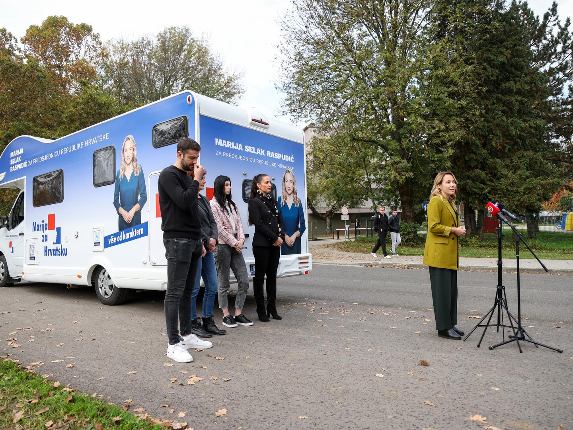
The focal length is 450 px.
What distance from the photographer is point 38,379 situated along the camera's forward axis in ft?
12.8

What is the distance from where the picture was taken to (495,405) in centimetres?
341

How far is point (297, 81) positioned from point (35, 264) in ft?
50.1

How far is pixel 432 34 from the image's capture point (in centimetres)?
2092

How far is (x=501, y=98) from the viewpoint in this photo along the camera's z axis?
23.1 metres

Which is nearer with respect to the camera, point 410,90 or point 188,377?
point 188,377

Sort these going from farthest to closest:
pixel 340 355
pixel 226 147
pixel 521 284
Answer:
pixel 521 284, pixel 226 147, pixel 340 355

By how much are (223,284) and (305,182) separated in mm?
2979

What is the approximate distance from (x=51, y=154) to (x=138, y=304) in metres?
3.63

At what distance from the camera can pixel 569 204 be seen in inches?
2302

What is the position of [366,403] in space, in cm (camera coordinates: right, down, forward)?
(62, 146, 348)

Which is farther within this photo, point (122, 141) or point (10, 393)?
point (122, 141)

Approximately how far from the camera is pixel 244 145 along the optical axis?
6.98 m

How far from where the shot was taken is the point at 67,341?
5.45 meters

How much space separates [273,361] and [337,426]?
1521 millimetres

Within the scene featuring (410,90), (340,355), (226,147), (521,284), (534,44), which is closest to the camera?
(340,355)

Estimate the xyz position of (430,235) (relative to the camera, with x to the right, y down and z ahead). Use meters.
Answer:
(1.74, 0.25, 5.44)

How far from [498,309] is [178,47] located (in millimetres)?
26890

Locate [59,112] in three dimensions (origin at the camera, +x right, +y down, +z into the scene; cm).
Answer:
(-1201, -544, 2337)

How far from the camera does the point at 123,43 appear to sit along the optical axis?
27798 millimetres

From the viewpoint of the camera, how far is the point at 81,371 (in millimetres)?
4273

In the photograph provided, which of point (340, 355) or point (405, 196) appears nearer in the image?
point (340, 355)

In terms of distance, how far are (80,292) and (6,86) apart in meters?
18.6
